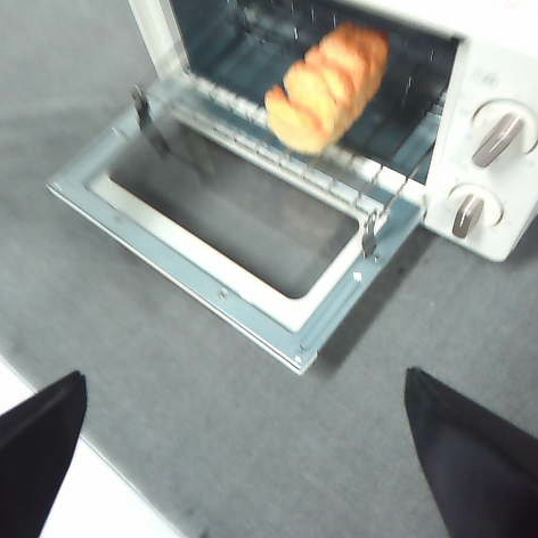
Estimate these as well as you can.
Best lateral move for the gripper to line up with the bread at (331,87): right.
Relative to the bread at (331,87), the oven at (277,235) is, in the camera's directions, 3.3 centimeters to the left, 10.2 centimeters down and 8.9 centimeters forward.
